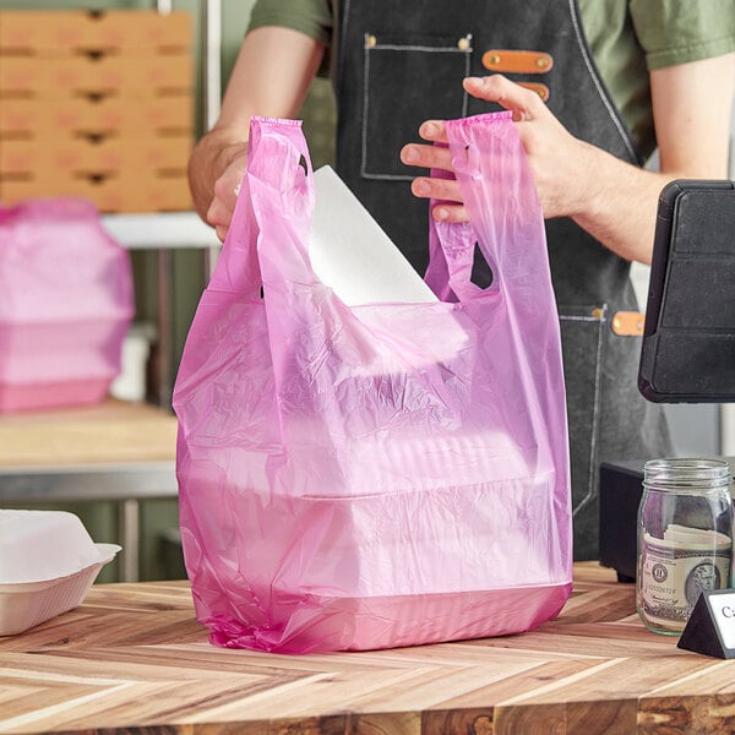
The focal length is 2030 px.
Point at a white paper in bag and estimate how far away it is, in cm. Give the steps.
Pixel: (358, 250)
Edge pixels: (314, 173), (404, 303)
Span in pixels = sqrt((404 - 314)**2 + (303 - 173)**2) = 158 px
True span ~ 15.1 cm
Depth = focal length * true span / span in pixels = 2030 * 15.1 / 158 = 194.0 cm
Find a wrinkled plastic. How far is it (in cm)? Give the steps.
Pixel: (376, 426)
Edge pixels: (350, 647), (450, 125)
Span in pixels = sqrt((450 - 350)**2 + (647 - 125)**2) = 531 px
True span ~ 48.9 cm
Depth = focal length * true span / span in pixels = 2030 * 48.9 / 531 = 186.9 cm
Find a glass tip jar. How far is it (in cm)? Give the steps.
Pixel: (681, 539)
Edge pixels: (665, 633), (696, 459)
Span in pixels = sqrt((696 - 665)**2 + (633 - 459)**2) = 177 px
True span ~ 16.5 cm
Depth = focal length * true span / span in pixels = 2030 * 16.5 / 177 = 189.2 cm
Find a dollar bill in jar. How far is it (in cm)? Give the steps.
Pixel: (680, 572)
Edge pixels: (647, 619), (712, 531)
Span in pixels = sqrt((712 - 647)**2 + (619 - 531)**2) = 109 px
True span ~ 10.2 cm
Depth = focal length * true span / span in pixels = 2030 * 10.2 / 109 = 190.0 cm
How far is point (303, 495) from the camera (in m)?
1.805
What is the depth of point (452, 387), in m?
1.883
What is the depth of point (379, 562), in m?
1.811
